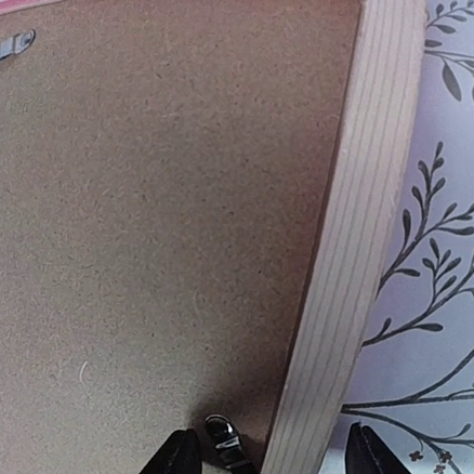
Distance of the metal clip near (16, 43) from the gripper fingertips, in cm? approximately 16.0 cm
